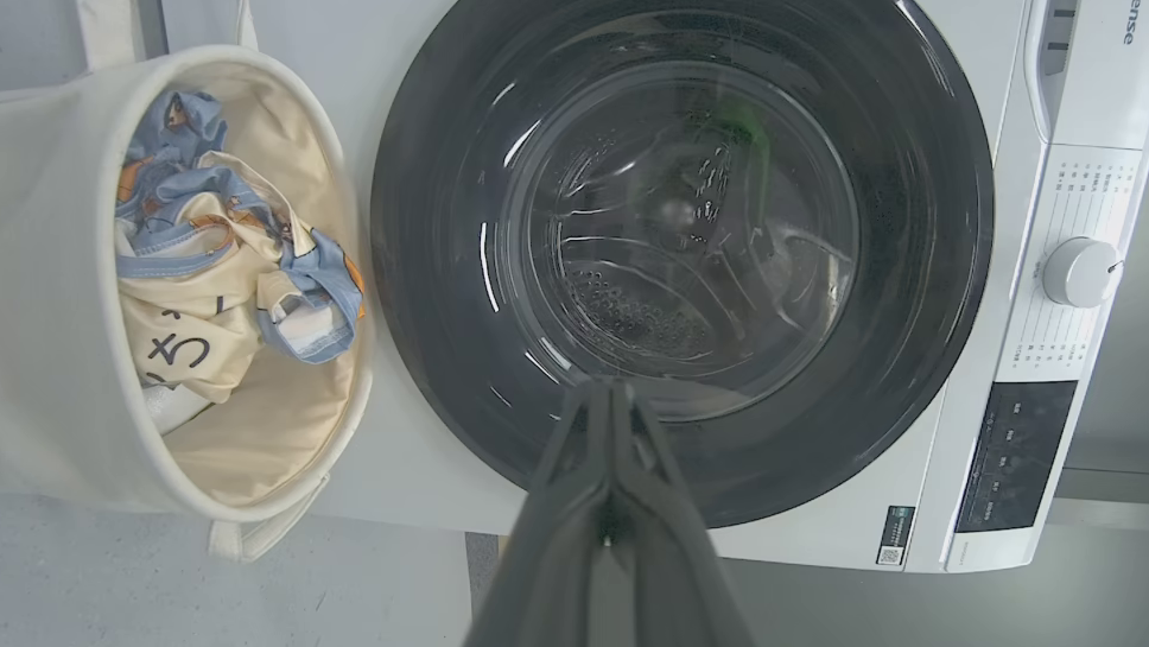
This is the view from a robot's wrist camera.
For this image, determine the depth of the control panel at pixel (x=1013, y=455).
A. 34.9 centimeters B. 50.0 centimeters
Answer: B
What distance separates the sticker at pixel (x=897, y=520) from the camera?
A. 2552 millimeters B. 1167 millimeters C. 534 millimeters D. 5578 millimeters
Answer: C
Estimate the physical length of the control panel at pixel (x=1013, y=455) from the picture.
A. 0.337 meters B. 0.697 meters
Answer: A
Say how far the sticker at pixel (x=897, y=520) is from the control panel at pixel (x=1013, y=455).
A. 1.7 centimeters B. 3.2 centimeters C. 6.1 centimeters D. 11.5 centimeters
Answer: D
